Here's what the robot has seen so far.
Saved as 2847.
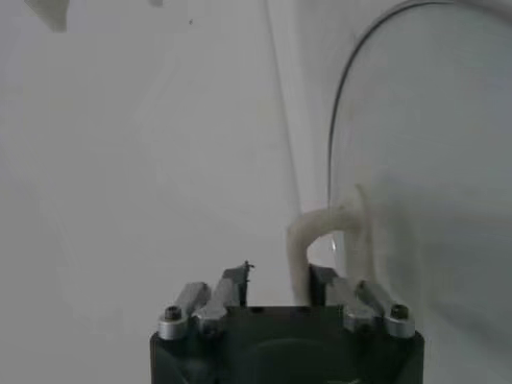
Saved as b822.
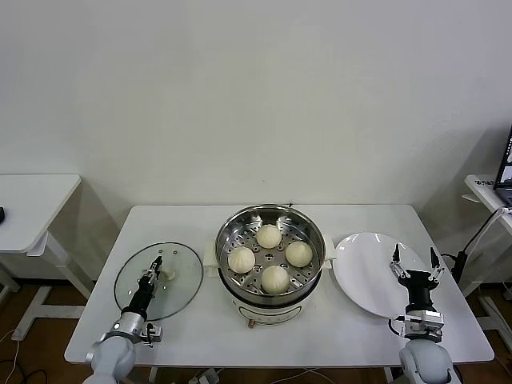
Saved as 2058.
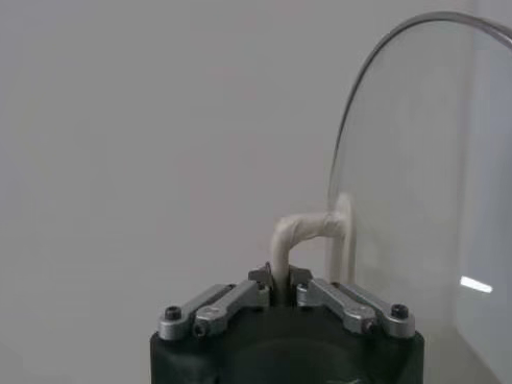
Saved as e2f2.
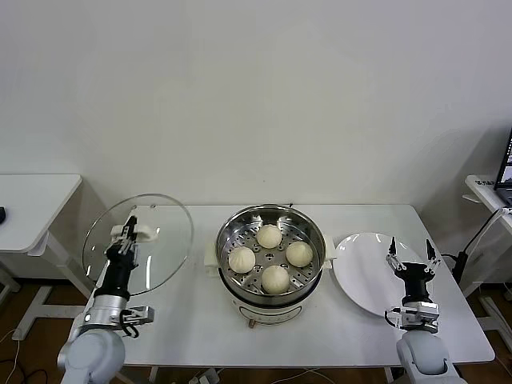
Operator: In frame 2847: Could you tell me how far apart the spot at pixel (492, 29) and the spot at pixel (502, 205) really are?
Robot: distance from the spot at pixel (492, 29) to the spot at pixel (502, 205) is roughly 0.068 metres
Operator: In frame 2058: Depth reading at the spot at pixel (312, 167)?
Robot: Looking through the camera, the spot at pixel (312, 167) is about 0.527 metres away.
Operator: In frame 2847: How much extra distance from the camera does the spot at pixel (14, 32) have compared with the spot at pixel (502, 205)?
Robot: Behind the spot at pixel (502, 205), at a greater camera distance, sits the spot at pixel (14, 32), by 0.381 metres.
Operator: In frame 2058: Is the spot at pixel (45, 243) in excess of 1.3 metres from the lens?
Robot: no
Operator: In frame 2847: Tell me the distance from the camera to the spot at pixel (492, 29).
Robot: The spot at pixel (492, 29) sits 0.127 metres from the camera.
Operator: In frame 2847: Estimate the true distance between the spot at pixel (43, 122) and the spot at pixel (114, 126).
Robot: The straight-line distance between the spot at pixel (43, 122) and the spot at pixel (114, 126) is 0.105 metres.
